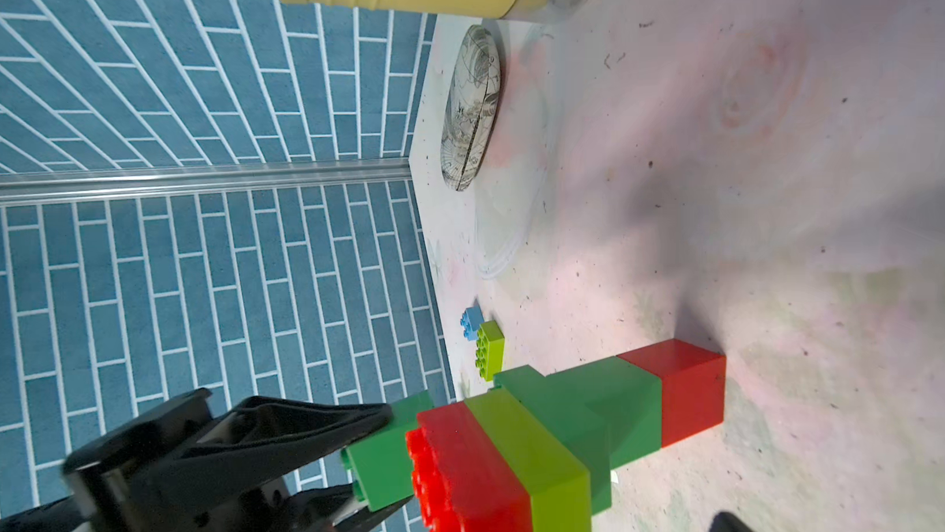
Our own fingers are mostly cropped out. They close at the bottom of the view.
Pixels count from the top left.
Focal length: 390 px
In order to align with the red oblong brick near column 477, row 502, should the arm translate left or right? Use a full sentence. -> Relative to the gripper, the red oblong brick near column 477, row 502 is on the left.
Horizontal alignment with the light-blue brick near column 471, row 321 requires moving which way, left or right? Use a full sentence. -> With respect to the fingers, the light-blue brick near column 471, row 321 is located on the left.
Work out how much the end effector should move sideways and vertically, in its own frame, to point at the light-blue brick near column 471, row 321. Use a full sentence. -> To center the light-blue brick near column 471, row 321 on the tool axis, the gripper moves 2.4 inches to the left and 6.2 inches down.
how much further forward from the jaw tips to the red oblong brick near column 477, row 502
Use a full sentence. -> Along the tool axis, the red oblong brick near column 477, row 502 sits beyond the tool tip by 0.4 inches.
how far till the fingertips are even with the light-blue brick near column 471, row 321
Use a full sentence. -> The forward offset of the light-blue brick near column 471, row 321 from the gripper's fingertips along the tool axis is 15.4 inches.
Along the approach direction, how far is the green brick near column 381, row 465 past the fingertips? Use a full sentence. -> Looking down the gripper's axis, the fingertips are behind the green brick near column 381, row 465 by 2.3 inches.
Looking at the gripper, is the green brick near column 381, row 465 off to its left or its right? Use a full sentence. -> With respect to the fingers, the green brick near column 381, row 465 is located on the left.
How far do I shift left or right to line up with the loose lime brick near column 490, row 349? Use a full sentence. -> To line the gripper up with the loose lime brick near column 490, row 349, it needs to move 1.3 inches to the left.
